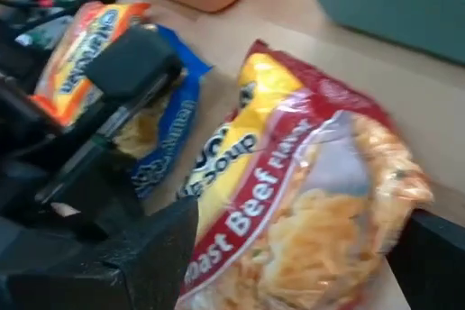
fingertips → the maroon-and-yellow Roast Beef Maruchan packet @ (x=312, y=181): 1.7 centimetres
